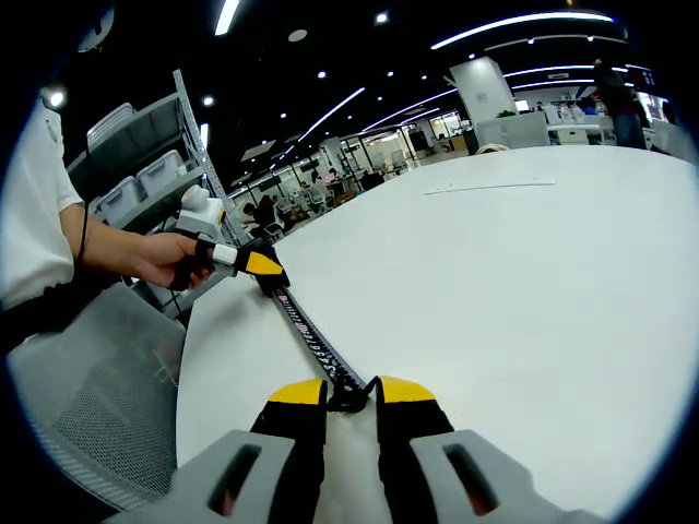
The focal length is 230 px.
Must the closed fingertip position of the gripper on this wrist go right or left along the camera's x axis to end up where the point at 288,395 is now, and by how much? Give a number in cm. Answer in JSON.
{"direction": "left", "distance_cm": 3.1}

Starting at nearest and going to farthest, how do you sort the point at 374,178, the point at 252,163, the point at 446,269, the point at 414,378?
the point at 414,378 < the point at 446,269 < the point at 374,178 < the point at 252,163

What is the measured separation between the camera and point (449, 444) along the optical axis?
4.8 centimetres

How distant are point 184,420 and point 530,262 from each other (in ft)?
1.16

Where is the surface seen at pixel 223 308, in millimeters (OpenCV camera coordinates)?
(-250, 73, 392)

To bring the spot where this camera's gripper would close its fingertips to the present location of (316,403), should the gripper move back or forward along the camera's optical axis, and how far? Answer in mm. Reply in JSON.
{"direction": "back", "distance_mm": 46}

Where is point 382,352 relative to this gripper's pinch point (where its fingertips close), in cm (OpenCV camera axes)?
(1.7, -0.5, 2.6)

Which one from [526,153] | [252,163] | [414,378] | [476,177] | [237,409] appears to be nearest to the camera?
[414,378]

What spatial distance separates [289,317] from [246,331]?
0.09 m

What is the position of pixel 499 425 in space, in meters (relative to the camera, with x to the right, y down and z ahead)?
(0.067, 0.071, 0.072)

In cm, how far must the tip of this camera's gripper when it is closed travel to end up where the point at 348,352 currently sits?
4.1

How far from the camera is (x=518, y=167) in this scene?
0.41 m

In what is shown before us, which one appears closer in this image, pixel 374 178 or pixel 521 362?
pixel 521 362

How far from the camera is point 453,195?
1.318ft

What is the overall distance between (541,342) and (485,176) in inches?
18.70

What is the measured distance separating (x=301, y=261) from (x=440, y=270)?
0.28m

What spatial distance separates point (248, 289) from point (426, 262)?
0.34 m

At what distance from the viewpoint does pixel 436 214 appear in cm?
34.7

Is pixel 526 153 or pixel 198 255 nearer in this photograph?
pixel 198 255

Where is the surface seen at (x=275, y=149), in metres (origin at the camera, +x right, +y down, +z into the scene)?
(-1.930, -3.041, 4.977)

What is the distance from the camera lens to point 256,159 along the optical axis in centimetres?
491.9

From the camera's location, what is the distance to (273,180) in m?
5.19

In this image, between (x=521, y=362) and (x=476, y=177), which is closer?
(x=521, y=362)

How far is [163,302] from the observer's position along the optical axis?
1.05 metres

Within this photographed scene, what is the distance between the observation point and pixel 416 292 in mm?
196

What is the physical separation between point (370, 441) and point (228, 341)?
23.8cm

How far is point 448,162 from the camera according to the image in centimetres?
90.2
